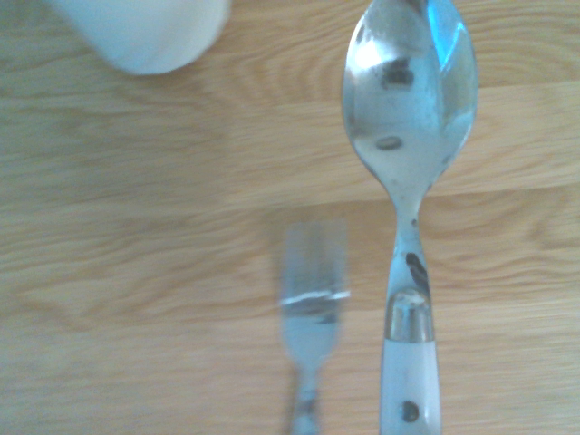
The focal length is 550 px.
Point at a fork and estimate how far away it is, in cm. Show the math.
Pixel: (314, 263)
Edge pixels: (282, 328), (337, 328)
Size in the image = 337 - 282 = 55 px
Real size ~ 2.5 cm
Distance from the camera = focal length * real size / size in the image = 550 * 2.5 / 55 = 25.0 cm
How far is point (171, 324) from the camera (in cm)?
25.8
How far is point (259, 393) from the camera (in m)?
0.252
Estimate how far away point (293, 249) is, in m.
0.261
